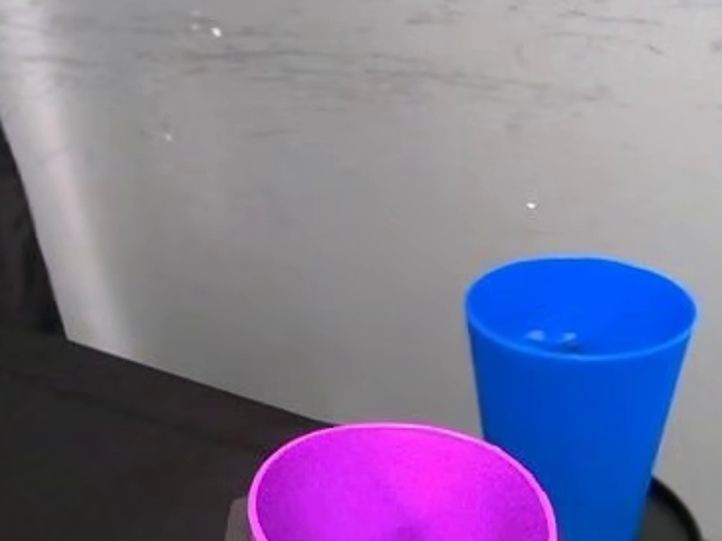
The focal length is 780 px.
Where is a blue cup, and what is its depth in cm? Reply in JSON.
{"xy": [578, 337], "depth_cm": 24.7}
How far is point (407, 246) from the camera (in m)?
0.74
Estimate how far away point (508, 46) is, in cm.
61.3
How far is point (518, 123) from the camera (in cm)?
63.4
